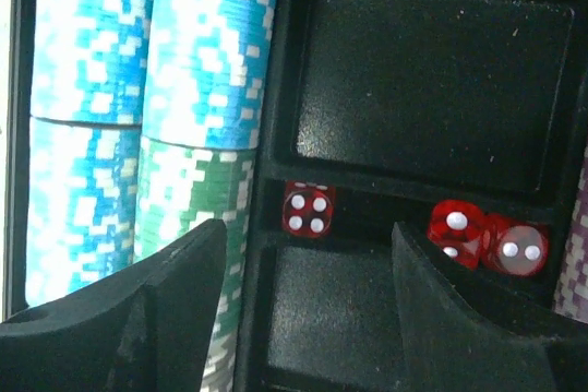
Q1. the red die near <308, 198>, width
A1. 1.7 cm

